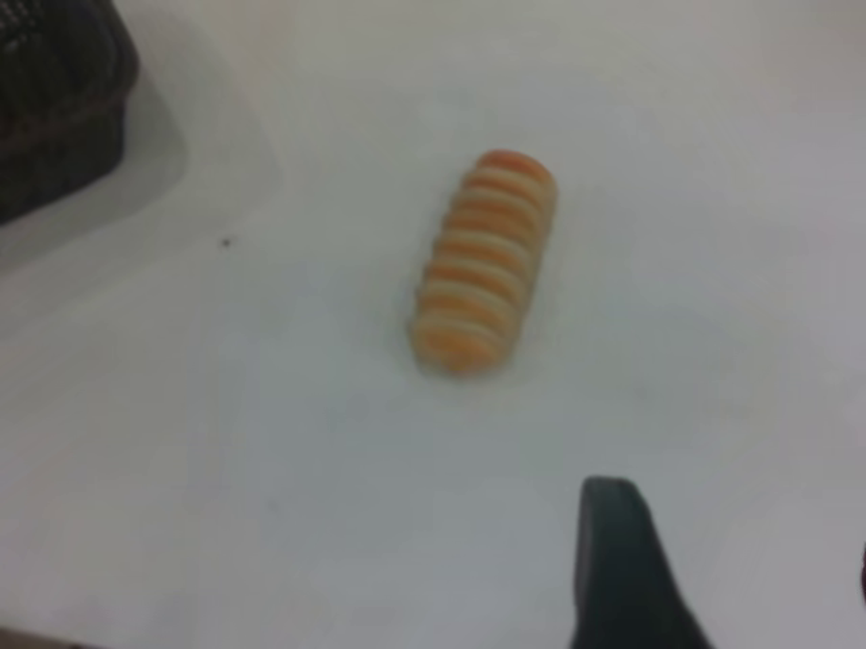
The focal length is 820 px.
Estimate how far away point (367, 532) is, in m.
0.442
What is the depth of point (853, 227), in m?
0.508
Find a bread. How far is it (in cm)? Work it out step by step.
Position in the image: (486, 261)
Edge pixels: (448, 373), (521, 153)
Apparent size = √((521 − 448)² + (373 − 153)²) = 232 px
Real size ≈ 14.2 cm
Depth = focal length × real size ÷ apparent size = 820 × 14.2 ÷ 232 = 50.2 cm
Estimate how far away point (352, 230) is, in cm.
52.4
